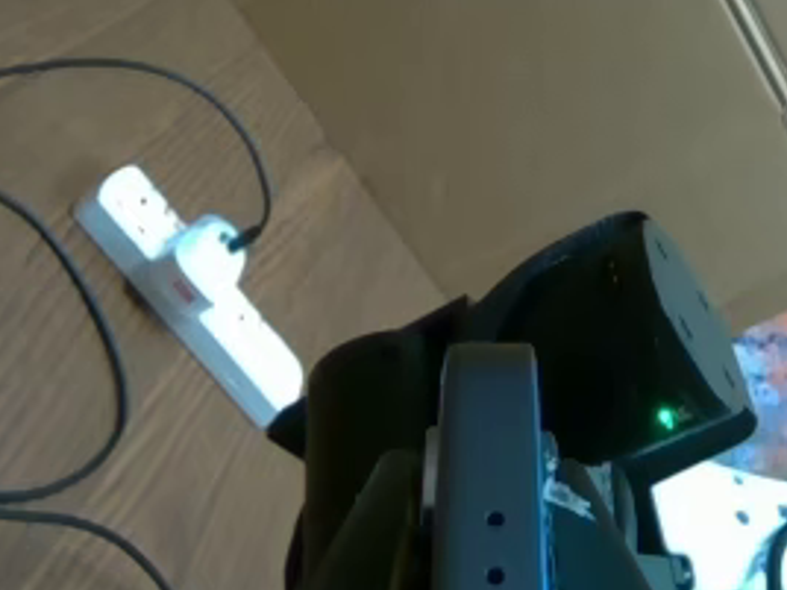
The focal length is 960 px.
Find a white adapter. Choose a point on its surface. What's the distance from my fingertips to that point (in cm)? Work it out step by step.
Where the fingertips would meet: pixel (489, 500), depth ~ 9.5 cm
White adapter: pixel (174, 253), depth ~ 61.3 cm
Forward = object depth - fingertip depth = 61.3 - 9.5 = 51.8 cm
Right of the fingertips ~ -20.7 cm
Down from the fingertips ~ 2.5 cm
Distance = sqrt(forward**2 + right**2 + down**2) = sqrt(51.8**2 + (-20.7)**2 + 2.5**2) = 55.8 cm
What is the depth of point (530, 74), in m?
0.979
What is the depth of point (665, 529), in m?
0.315
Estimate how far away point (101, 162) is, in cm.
66.7
